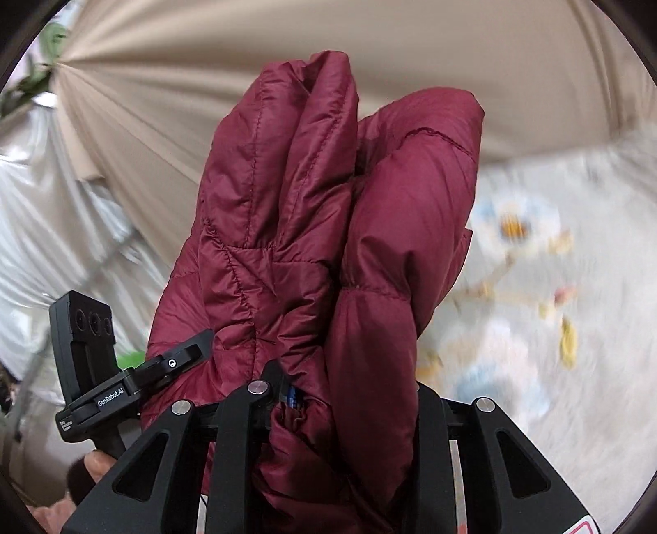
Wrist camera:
Q: Which one is deeper in the image, the spot at (496,178) or the spot at (322,275)?
A: The spot at (496,178), by depth.
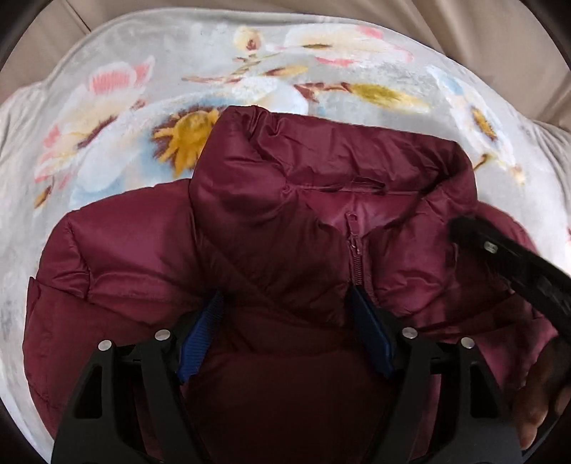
Q: Which one is deeper in the image, the spot at (364,73) or the spot at (170,344)?
A: The spot at (364,73), by depth.
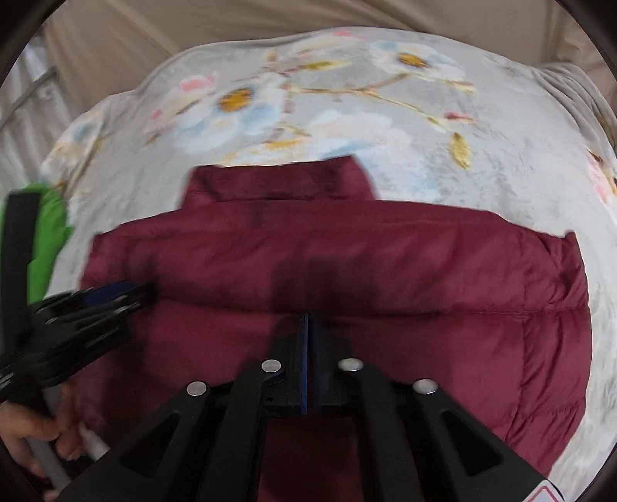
Q: Which one is deeper in the image, the spot at (180,321) or the spot at (337,381)?
A: The spot at (180,321), by depth.
